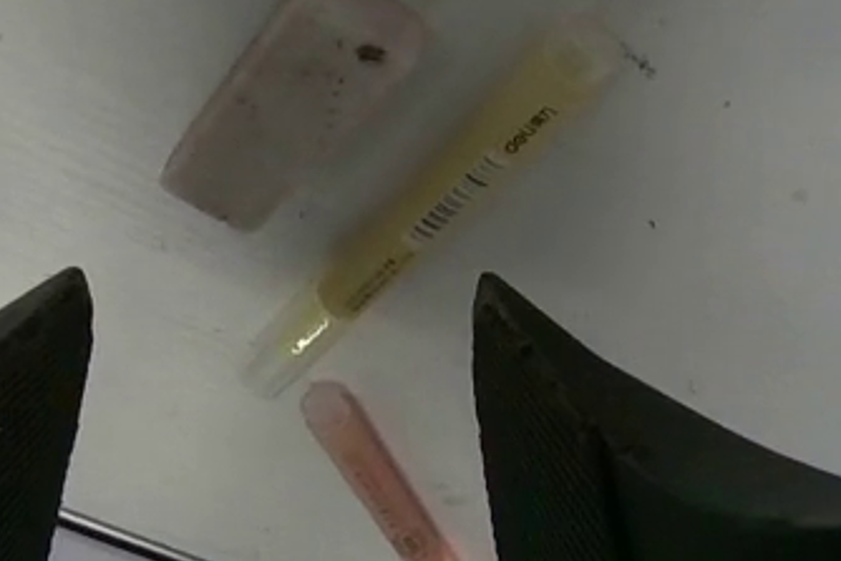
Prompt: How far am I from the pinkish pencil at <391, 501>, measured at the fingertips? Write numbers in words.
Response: Thirteen centimetres

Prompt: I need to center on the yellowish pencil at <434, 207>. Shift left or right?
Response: Right

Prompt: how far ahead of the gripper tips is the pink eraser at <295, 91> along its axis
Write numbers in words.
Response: Three centimetres

